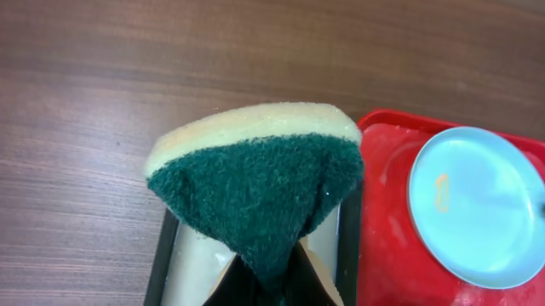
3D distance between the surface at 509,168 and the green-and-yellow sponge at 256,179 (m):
0.415
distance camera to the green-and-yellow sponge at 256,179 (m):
0.061
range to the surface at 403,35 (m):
0.399
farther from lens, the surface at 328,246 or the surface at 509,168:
surface at 509,168
